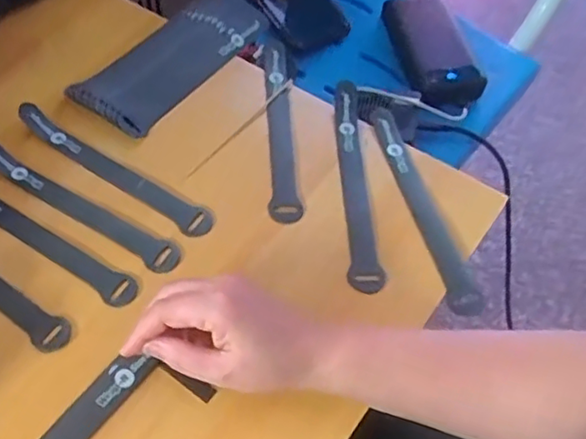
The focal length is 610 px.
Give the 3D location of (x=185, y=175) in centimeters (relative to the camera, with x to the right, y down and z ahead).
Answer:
(-9.1, -3.7, 50.7)

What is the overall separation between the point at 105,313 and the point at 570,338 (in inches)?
12.35

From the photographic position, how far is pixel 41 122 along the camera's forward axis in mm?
534

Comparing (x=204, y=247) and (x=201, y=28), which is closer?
(x=204, y=247)

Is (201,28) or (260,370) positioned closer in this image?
(260,370)

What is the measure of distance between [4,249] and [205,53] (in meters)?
0.289

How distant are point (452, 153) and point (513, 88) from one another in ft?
0.453

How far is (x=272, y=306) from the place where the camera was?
0.396 metres

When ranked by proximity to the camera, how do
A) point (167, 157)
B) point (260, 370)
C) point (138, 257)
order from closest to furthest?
point (260, 370) → point (138, 257) → point (167, 157)

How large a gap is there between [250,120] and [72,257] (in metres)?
0.199

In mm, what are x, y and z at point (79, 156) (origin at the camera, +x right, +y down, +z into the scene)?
(-185, -55, 516)

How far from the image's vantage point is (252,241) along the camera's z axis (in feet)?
1.583

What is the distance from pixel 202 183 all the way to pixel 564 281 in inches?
36.42

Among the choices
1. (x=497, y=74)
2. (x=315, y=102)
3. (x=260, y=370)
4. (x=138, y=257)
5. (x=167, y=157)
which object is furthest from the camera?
(x=497, y=74)

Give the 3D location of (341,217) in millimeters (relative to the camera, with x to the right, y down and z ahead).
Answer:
(37, -1, 496)

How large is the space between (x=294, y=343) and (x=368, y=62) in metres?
0.489

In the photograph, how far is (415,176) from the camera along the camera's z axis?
1.768ft

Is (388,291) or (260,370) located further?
(388,291)

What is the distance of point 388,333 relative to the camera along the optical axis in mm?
405

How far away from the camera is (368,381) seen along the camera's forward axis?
1.291 ft

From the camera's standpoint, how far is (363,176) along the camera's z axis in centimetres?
53.7

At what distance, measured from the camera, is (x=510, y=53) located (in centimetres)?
80.3

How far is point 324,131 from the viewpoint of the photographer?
1.861 feet
